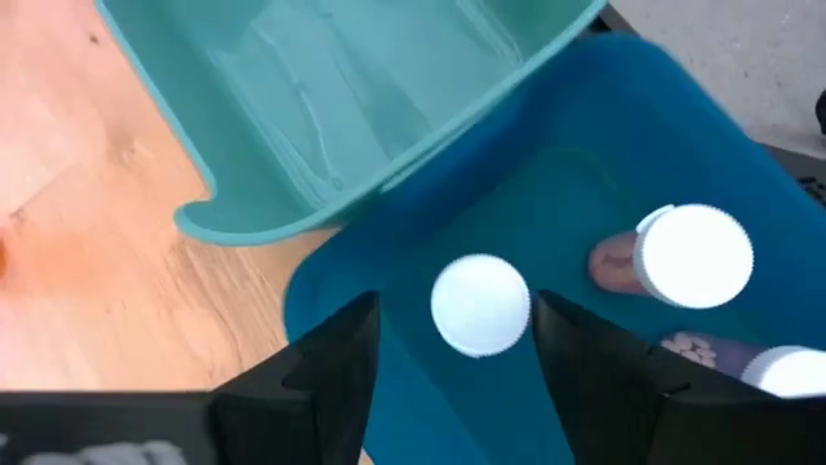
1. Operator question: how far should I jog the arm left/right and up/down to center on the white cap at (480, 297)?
0.6 centimetres right and 0.6 centimetres up
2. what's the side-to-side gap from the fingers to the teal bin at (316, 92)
5.5 centimetres left
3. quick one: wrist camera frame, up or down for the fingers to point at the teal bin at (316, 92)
up
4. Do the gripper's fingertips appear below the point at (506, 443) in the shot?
no
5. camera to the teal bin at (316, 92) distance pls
~18.8 centimetres
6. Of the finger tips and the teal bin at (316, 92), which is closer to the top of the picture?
the teal bin at (316, 92)
